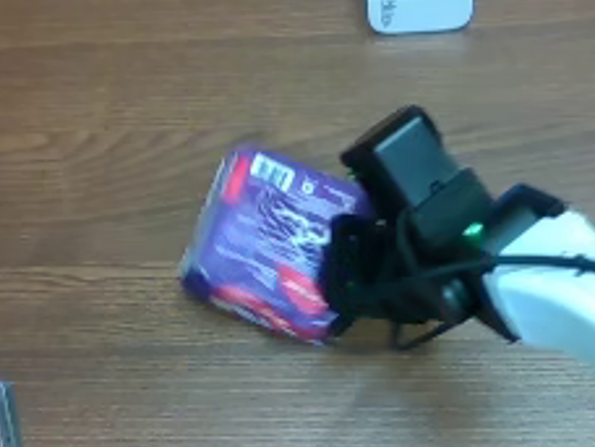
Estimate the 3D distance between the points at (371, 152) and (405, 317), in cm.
15.2
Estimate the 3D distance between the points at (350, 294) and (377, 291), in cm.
1.8
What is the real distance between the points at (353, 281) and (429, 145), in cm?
14.2
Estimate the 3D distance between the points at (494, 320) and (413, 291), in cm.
10.6
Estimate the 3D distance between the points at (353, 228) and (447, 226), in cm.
12.1
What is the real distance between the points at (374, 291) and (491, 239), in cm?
17.8
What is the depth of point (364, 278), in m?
0.821
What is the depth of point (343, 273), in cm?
81.4
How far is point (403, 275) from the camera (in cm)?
78.3
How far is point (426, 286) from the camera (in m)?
0.683
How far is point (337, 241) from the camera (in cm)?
81.5
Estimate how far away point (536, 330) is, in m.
0.644
